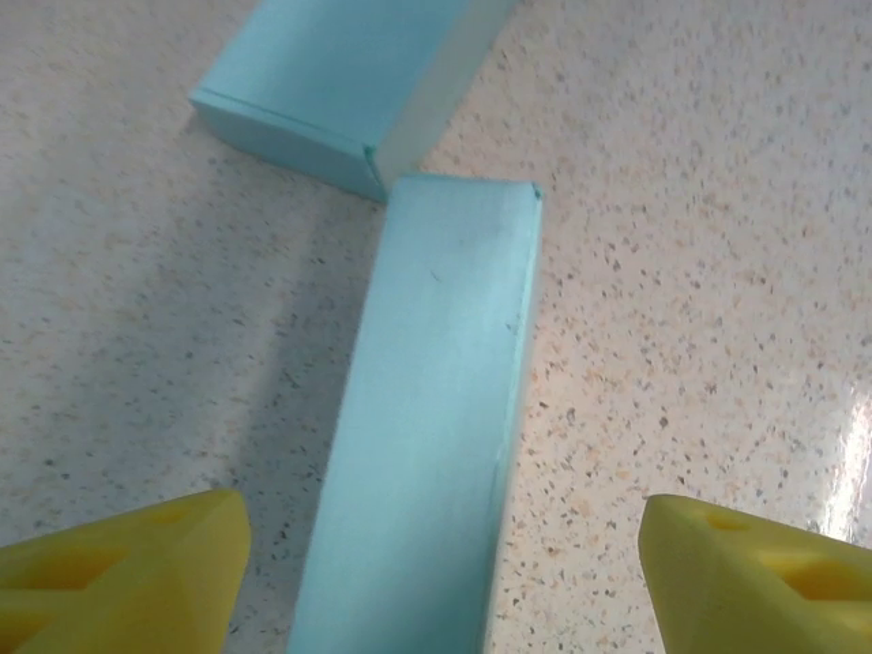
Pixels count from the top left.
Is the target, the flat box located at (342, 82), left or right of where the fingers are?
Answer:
Left
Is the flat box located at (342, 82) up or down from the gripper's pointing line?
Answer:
Up
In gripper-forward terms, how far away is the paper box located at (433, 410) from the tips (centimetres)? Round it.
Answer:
~3 centimetres
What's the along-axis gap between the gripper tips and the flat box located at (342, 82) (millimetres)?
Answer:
~197 millimetres
